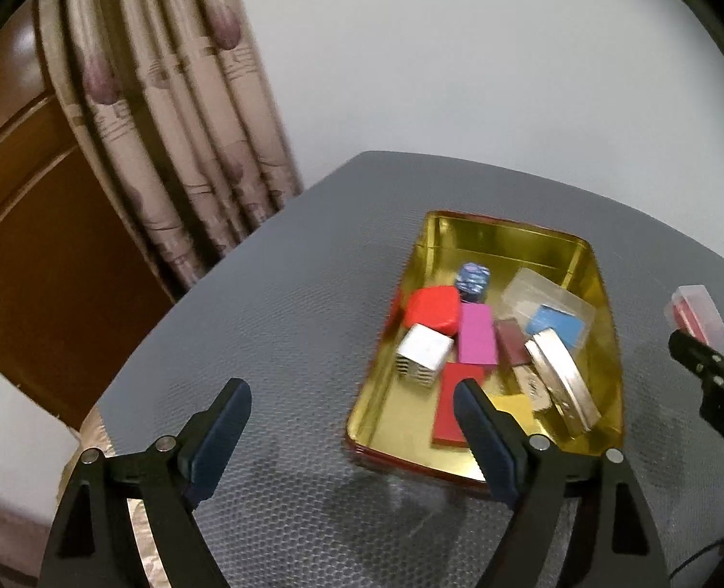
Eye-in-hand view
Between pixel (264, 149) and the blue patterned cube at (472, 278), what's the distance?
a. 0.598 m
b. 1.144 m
a
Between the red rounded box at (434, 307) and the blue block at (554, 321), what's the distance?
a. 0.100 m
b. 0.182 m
a
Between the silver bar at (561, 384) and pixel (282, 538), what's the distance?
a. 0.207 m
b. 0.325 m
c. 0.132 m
a
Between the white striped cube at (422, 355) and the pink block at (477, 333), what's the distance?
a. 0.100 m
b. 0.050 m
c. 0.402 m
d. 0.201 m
b
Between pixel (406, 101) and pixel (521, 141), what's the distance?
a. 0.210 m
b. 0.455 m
a
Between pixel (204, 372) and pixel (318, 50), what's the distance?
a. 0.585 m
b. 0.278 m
a
